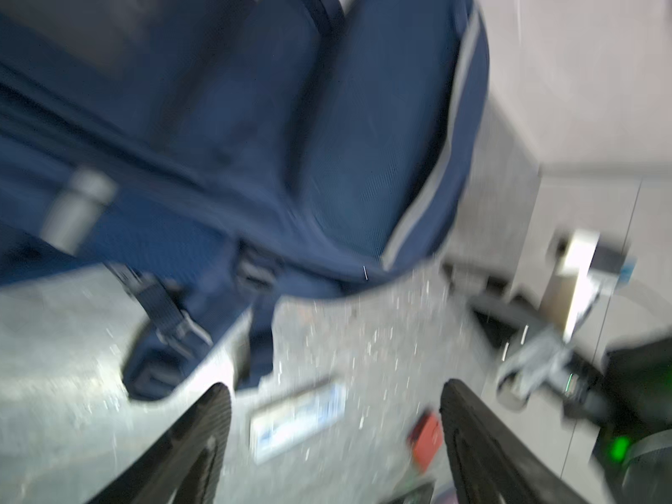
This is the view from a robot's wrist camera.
I'd like to know the distance between the surface at (38, 474) and the surface at (664, 467).
A: 75 cm
B: 48 cm
B
I'd like the distance from the camera to the surface at (664, 467).
A: 12 cm
B: 23 cm
C: 6 cm
B
Pick the farther one: the surface at (30, 401) or the surface at (641, 243).
A: the surface at (30, 401)
B: the surface at (641, 243)
B
Which has the larger distance to the camera, the surface at (584, 164) or the surface at (250, 434)?
A: the surface at (584, 164)
B: the surface at (250, 434)
A
Please report the distance between the lens and the surface at (38, 474).
A: 42 cm
B: 84 cm
C: 21 cm
D: 11 cm
C
Range to the surface at (89, 182)?
A: 13 cm
B: 6 cm
C: 28 cm
D: 3 cm
A
How distant is the surface at (641, 243) from the surface at (30, 401)?
A: 100 cm
B: 57 cm
A
